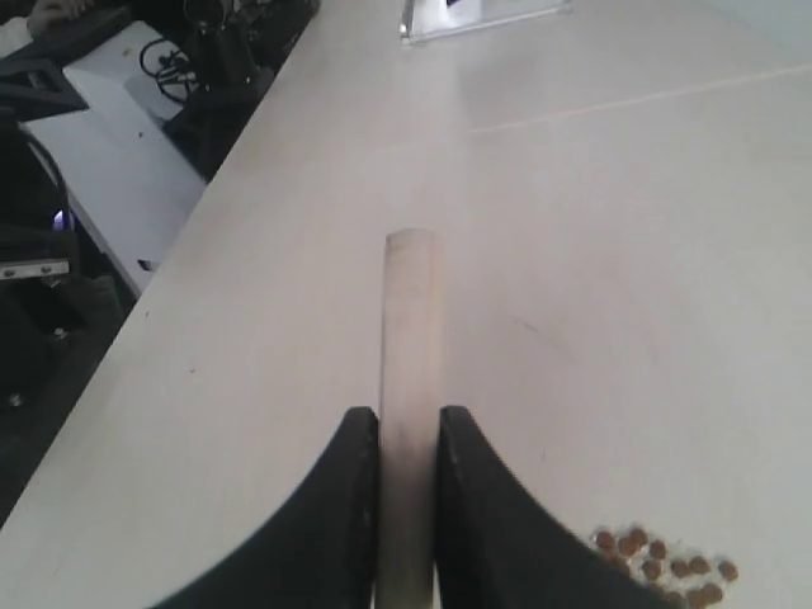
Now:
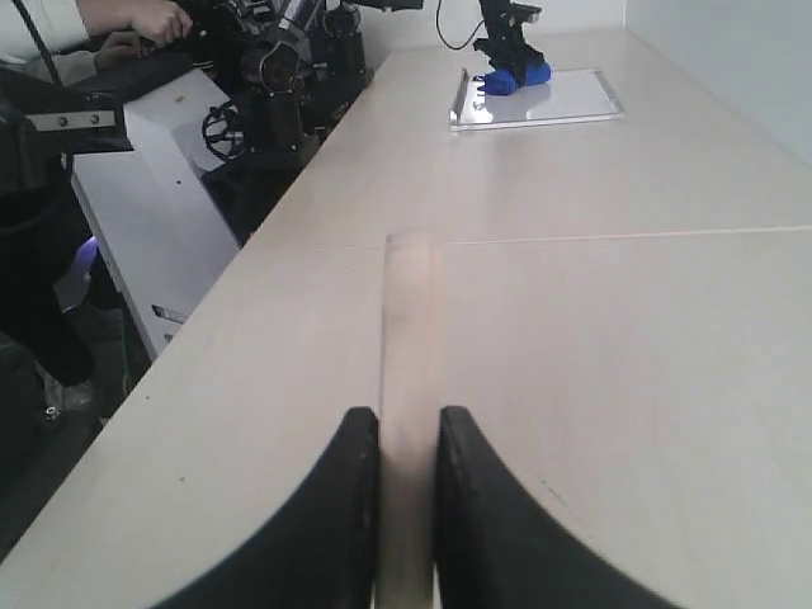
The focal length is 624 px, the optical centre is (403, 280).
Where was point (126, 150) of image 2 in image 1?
[80, 109]
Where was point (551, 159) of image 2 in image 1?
[503, 56]
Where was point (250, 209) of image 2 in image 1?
[213, 149]
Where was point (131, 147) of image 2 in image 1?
[85, 105]
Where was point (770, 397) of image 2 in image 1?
[715, 228]
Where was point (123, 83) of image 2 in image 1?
[63, 44]
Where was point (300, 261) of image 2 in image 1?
[270, 183]
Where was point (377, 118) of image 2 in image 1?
[328, 43]
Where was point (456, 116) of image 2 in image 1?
[406, 28]
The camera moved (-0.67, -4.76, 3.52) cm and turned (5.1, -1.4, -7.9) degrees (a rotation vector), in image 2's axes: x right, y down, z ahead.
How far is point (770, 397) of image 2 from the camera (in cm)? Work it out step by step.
Match in image 1: (715, 228)
Lens distortion: small
Without the rotation = (715, 228) rotated by (-5.1, 1.4, 7.9) degrees = (735, 328)
Disparity in y = 328 - 397 = -69 px
Pixels from centre = 328 - 280 = 48 px
Depth = (focal length * move down - pixels from centre * move ahead) / disparity = (624 * (-4.76) - 48 * 3.52) / (-69) = (-2970.24 - 168.96) / (-69) = -3139.2 / (-69) = 45.5 cm
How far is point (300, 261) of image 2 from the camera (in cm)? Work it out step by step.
Match in image 1: (270, 183)
Lens distortion: small
Without the rotation = (270, 183) rotated by (-5.1, 1.4, 7.9) degrees = (298, 223)
Disparity in y = 223 - 261 = -38 px
Pixels from centre = 223 - 280 = -57 px
Depth = (focal length * move down - pixels from centre * move ahead) / disparity = (624 * (-4.76) - (-57) * 3.52) / (-38) = (-2970.24 - (-200.64)) / (-38) = -2769.6 / (-38) = 72.9 cm
